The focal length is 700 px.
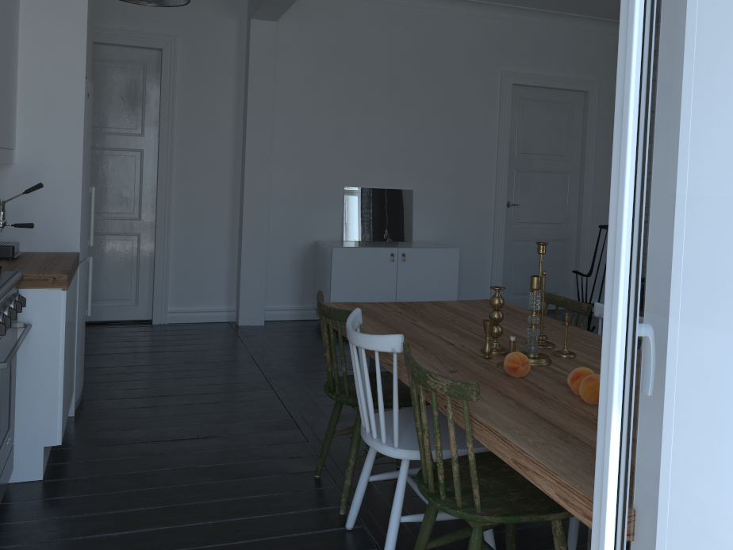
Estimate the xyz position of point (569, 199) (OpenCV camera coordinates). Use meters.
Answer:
(2.16, -0.80, 7.37)

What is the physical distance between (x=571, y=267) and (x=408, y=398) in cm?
500

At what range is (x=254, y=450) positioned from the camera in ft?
11.5

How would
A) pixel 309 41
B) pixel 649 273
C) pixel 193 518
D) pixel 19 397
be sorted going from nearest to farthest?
pixel 193 518, pixel 19 397, pixel 309 41, pixel 649 273

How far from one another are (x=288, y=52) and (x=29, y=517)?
176 inches

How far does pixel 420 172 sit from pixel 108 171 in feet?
9.33

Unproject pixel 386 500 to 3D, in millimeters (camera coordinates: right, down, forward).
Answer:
(85, 932, 3037)

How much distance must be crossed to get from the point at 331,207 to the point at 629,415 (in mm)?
10234

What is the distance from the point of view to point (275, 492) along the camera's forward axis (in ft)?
10.1

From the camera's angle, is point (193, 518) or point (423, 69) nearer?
point (193, 518)

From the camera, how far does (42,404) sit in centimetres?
305

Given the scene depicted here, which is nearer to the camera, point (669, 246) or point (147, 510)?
point (147, 510)

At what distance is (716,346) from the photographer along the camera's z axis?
14711 mm

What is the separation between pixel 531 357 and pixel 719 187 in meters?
14.3

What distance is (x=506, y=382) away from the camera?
2.26 meters

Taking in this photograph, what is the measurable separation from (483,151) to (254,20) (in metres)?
2.58

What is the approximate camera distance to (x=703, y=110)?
14.7 m

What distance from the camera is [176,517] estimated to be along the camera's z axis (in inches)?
111

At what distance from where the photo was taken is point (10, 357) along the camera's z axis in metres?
2.43

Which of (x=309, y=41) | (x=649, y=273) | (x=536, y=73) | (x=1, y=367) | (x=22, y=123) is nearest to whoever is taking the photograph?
(x=1, y=367)

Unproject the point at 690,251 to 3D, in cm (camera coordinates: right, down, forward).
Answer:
(692, -49, 1488)

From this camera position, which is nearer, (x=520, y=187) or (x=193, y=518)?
(x=193, y=518)

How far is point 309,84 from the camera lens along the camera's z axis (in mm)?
6239
